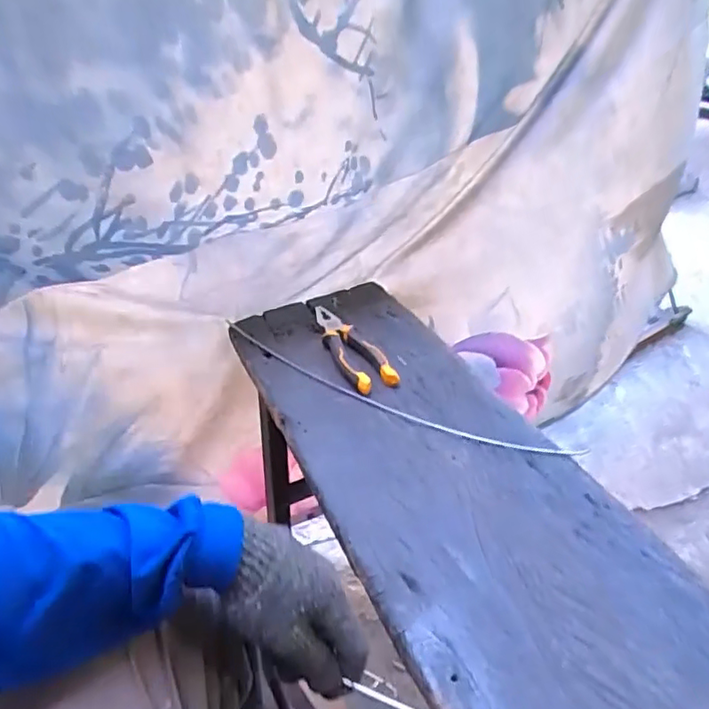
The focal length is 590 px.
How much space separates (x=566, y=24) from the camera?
2.754 ft

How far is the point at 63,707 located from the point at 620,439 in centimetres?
104.1

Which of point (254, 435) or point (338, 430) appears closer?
point (338, 430)

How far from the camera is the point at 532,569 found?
0.52 metres

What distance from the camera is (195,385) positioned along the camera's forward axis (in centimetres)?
85.8

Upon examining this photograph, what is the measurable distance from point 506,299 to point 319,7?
535 millimetres

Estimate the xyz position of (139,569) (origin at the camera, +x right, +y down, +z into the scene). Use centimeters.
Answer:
(-13.6, 13.6, 37.3)

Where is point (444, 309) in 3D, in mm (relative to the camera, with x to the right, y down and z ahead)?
(153, -76, 998)

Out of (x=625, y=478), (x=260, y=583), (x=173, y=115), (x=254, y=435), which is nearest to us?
(x=260, y=583)

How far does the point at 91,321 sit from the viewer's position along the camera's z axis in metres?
0.68

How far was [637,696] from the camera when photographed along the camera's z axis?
1.386ft

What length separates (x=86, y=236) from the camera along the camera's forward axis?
23.91 inches

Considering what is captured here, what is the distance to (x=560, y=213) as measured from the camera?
0.93 m

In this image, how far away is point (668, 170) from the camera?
1.00m

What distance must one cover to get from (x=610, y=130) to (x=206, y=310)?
68.4 centimetres

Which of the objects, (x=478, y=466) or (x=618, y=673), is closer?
(x=618, y=673)

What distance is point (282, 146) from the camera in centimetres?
69.3

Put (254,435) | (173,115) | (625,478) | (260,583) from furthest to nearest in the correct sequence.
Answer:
(625,478) → (254,435) → (173,115) → (260,583)

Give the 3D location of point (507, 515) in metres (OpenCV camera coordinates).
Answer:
(0.147, 0.154, 0.562)

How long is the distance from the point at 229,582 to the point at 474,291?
2.286 feet

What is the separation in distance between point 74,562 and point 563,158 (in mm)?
861

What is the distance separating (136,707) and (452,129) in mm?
752

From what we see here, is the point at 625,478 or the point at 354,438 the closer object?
the point at 354,438
